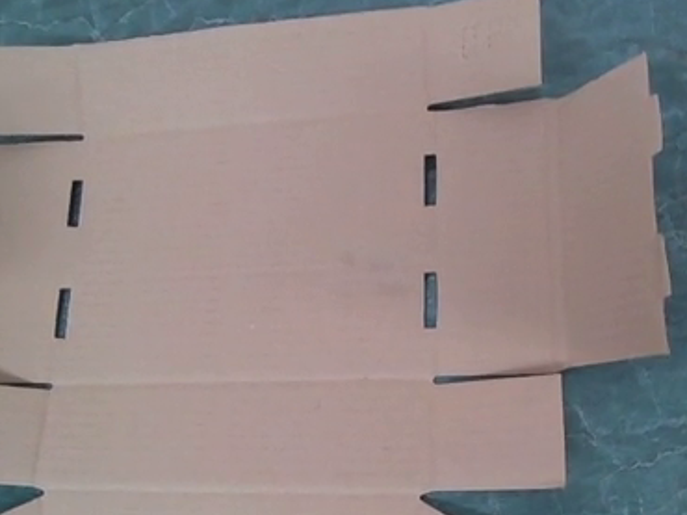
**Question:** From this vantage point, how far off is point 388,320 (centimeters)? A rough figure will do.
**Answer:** 26 cm, roughly.

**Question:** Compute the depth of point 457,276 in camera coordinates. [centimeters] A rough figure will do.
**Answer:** 26 cm, roughly.

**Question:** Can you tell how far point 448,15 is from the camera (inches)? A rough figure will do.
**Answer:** That's 12 in.

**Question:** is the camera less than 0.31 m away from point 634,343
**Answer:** yes

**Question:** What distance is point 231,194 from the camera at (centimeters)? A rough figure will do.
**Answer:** Point 231,194 sits about 29 cm away.

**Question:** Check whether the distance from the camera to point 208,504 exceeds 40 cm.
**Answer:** no

